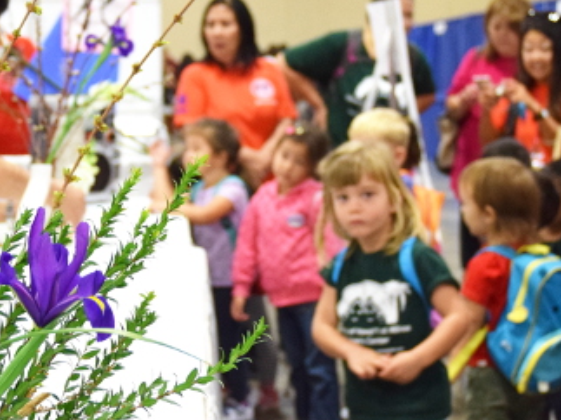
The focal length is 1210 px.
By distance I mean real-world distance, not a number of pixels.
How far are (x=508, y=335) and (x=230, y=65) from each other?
1.83m

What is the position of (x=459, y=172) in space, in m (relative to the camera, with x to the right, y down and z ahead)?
(0.64, -0.13, 4.30)

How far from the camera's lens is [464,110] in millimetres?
4131

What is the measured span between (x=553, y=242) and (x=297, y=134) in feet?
2.95

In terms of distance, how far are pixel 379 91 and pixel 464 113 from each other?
0.31 metres

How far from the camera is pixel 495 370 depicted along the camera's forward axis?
107 inches

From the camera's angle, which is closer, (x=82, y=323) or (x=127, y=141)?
(x=82, y=323)

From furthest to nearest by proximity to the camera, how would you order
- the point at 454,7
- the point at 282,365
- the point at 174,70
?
the point at 454,7
the point at 174,70
the point at 282,365

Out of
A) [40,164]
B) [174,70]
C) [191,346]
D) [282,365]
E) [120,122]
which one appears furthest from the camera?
[174,70]

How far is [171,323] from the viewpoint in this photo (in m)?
1.67

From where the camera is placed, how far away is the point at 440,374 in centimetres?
237

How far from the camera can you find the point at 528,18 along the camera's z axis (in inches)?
149

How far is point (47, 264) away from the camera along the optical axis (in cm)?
73

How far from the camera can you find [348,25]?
11399 millimetres

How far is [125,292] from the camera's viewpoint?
185cm

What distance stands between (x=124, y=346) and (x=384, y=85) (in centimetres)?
340

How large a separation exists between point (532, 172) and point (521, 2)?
1.41 metres

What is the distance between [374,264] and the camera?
2392 mm

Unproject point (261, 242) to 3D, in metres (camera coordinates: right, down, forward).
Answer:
(-0.06, 0.10, 3.61)

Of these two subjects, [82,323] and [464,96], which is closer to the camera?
[82,323]

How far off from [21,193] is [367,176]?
0.72 metres

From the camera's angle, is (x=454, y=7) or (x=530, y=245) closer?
(x=530, y=245)

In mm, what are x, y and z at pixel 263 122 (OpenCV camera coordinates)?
(-59, -301, 4129)
